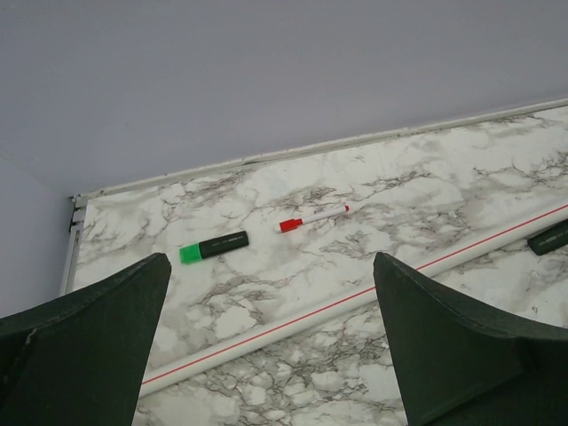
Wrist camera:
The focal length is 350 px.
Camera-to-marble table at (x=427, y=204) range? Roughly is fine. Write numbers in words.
fifty centimetres

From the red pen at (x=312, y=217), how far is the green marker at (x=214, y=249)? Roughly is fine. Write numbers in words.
fifteen centimetres

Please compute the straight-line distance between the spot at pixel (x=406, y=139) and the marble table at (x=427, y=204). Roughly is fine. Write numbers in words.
twelve centimetres

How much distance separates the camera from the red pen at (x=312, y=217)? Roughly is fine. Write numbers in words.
fifty-two centimetres

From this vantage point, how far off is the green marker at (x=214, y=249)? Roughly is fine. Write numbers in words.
fifty-two centimetres

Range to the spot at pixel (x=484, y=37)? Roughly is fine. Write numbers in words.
forty-three centimetres

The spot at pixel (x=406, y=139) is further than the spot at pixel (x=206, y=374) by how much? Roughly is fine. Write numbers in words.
ten centimetres

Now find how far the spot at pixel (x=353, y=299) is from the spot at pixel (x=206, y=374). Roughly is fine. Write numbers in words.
twenty-two centimetres

